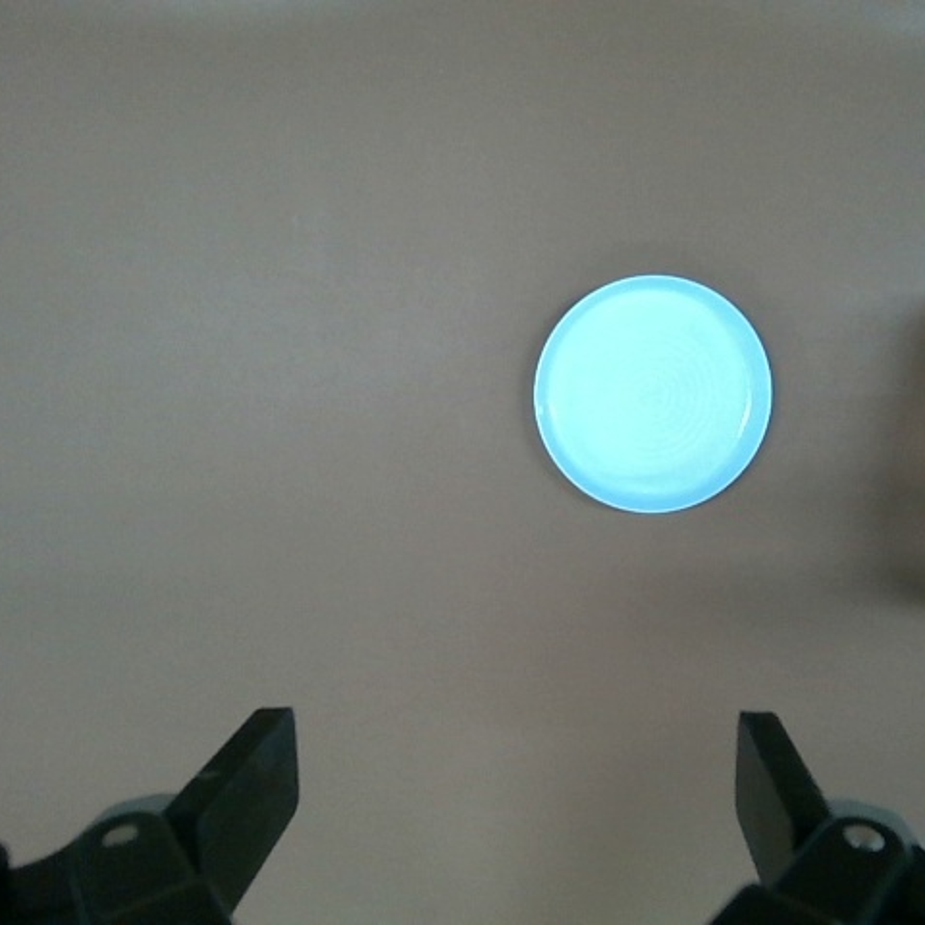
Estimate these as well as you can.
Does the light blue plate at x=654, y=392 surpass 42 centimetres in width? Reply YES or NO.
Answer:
NO
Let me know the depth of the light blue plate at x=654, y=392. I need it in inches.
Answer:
23.6 inches
